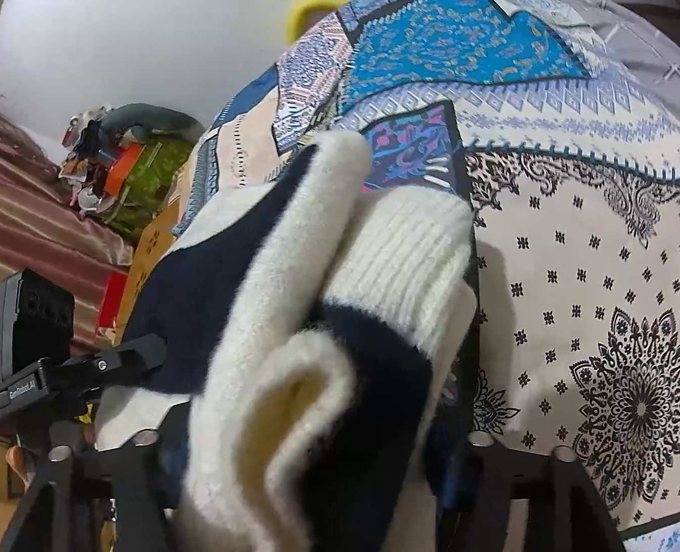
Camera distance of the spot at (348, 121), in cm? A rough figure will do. The depth is 25 cm.
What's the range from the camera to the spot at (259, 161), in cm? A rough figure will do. Roughly 49 cm from the viewpoint.
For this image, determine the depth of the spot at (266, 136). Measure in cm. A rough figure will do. About 49 cm from the camera.
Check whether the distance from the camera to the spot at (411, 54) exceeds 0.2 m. Yes.
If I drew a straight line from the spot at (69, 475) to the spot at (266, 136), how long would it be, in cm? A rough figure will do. Around 53 cm, point to point.
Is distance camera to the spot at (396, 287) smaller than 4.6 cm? No.
